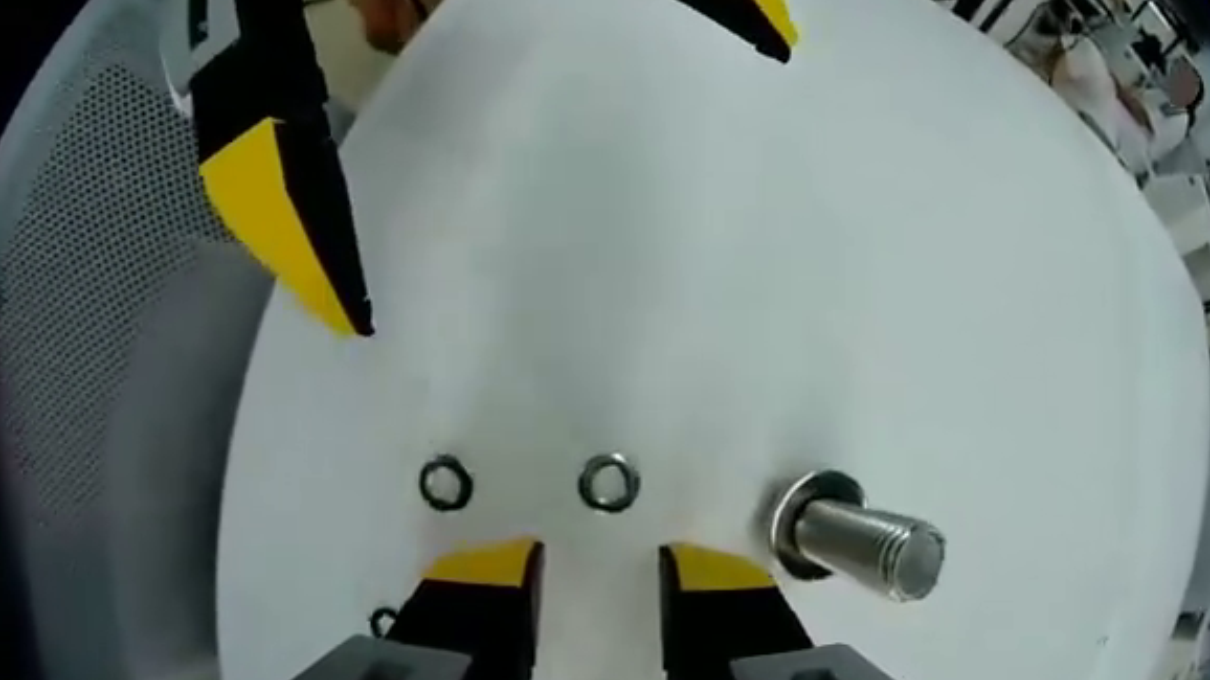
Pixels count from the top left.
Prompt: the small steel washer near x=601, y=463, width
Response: Looks like 1.9 cm.

